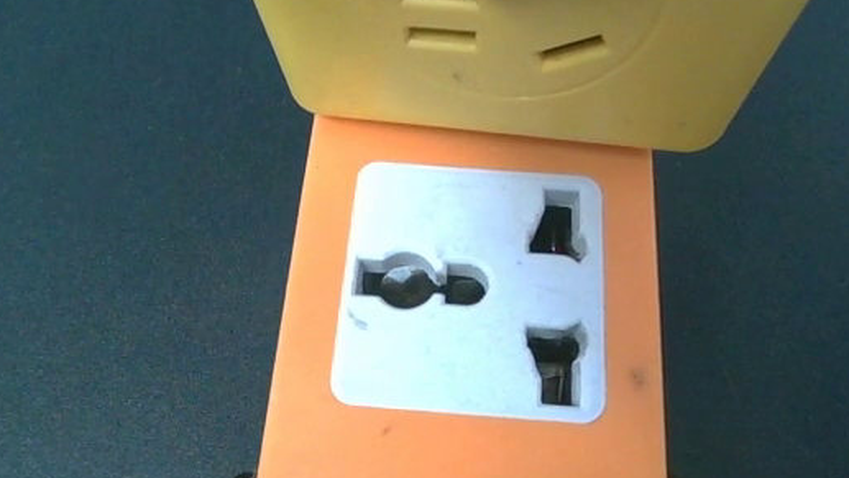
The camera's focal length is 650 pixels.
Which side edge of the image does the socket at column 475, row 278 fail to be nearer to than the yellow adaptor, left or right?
Right.
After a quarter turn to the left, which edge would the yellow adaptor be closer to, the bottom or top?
Top.
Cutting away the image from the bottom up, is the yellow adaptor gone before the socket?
No.
